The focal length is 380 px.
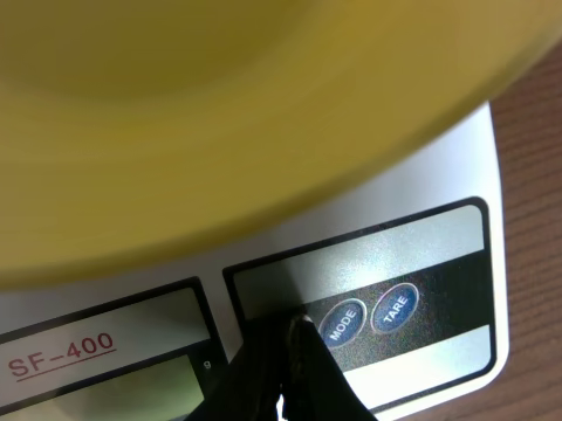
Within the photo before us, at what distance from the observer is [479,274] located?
3.95 inches

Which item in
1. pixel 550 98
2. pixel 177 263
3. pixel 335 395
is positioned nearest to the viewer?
pixel 335 395

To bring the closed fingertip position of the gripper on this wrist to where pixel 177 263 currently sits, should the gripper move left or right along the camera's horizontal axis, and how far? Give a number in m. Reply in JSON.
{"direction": "left", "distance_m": 0.023}

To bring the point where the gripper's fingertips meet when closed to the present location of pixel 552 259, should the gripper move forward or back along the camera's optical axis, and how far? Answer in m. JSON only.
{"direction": "forward", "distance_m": 0.031}

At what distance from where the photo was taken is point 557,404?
13.6 cm

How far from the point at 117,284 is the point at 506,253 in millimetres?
117

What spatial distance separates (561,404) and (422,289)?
9.0 cm

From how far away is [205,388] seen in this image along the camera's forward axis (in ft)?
0.31

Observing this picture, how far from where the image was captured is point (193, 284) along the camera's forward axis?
0.09 metres

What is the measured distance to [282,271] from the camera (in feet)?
0.30

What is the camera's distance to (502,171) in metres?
0.12

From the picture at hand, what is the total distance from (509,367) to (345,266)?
3.32 inches

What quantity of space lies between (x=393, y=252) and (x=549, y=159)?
70mm

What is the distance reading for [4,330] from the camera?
82 millimetres

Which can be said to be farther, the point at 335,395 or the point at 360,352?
the point at 360,352

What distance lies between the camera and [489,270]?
0.10 metres

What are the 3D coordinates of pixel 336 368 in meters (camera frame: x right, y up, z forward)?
(0.010, -0.029, 0.070)

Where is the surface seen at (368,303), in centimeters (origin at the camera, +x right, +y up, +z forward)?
(2.2, -2.4, 9.7)

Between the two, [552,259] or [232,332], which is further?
[552,259]

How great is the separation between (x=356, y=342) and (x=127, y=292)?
58mm

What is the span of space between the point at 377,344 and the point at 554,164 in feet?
0.27

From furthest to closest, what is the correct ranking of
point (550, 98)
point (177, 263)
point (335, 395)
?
point (550, 98) → point (177, 263) → point (335, 395)

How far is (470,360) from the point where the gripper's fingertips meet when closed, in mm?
56

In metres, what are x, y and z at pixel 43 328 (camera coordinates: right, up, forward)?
(-0.052, -0.026, 0.083)

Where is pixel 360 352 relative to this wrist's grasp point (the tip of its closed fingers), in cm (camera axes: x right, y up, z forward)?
(2.1, -0.4, 0.5)

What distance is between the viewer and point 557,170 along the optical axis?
0.399ft
